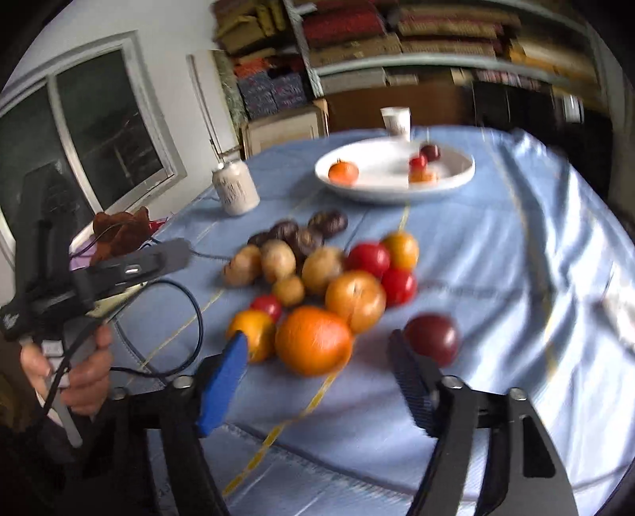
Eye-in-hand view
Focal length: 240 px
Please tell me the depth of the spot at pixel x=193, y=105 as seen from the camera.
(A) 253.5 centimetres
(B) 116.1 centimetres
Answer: (B)
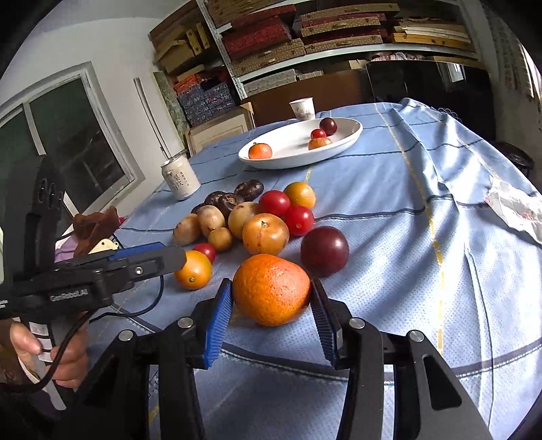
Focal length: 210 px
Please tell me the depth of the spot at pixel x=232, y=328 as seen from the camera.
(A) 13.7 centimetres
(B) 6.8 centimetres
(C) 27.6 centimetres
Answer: (A)
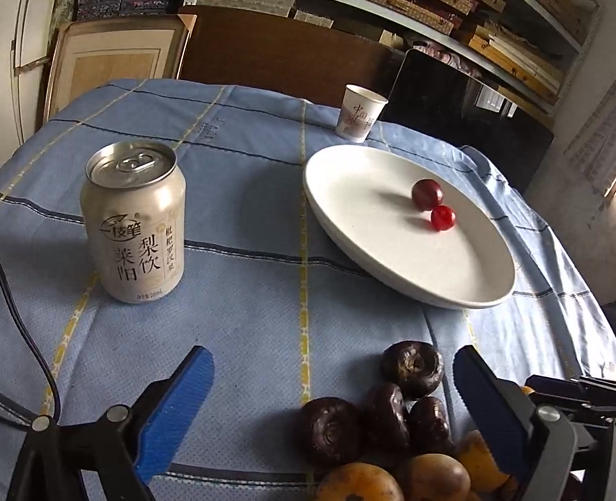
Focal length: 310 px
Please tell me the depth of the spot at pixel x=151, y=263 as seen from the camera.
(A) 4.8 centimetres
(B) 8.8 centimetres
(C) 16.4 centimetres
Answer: (C)
